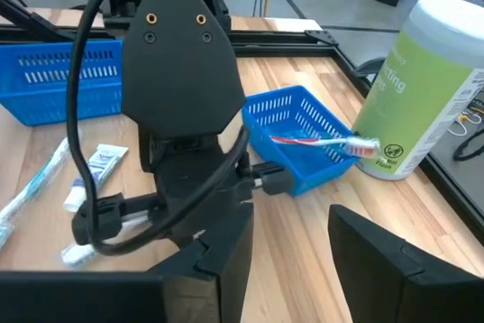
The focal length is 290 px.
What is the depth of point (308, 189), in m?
0.376
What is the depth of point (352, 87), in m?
0.570
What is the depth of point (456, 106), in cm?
32.3
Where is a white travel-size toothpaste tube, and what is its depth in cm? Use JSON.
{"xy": [105, 159], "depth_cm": 34.7}
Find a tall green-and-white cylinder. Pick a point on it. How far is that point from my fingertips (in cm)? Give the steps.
Where the fingertips would meet: at (298, 213), depth ≈ 10.9 cm
Tall green-and-white cylinder: at (457, 41), depth ≈ 27.3 cm
Ahead = object depth - fingertip depth = 27.3 - 10.9 = 16.4 cm
Right of the fingertips ≈ 16.6 cm
Down from the fingertips ≈ -13.4 cm
Straight-line distance = √(ahead² + right² + down²) = √(16.4² + 16.6² + (-13.4)²) = 26.9 cm
